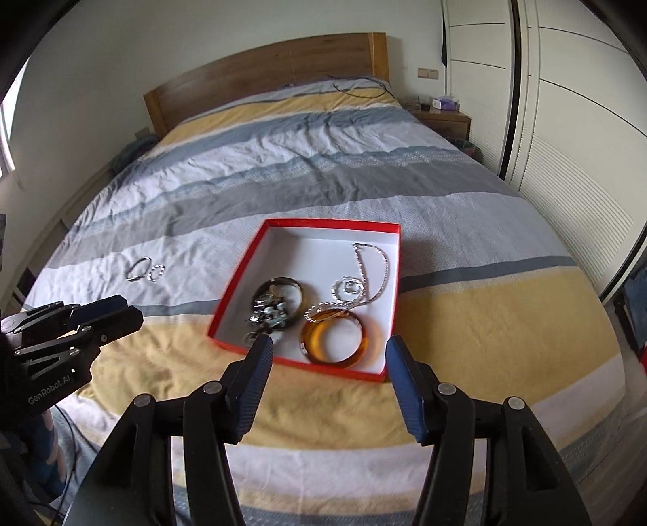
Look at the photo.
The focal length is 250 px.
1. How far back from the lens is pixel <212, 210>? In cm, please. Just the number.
49.8
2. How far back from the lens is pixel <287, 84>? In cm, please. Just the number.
134.4
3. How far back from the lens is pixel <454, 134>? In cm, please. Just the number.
134.5
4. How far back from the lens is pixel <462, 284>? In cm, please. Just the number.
28.9
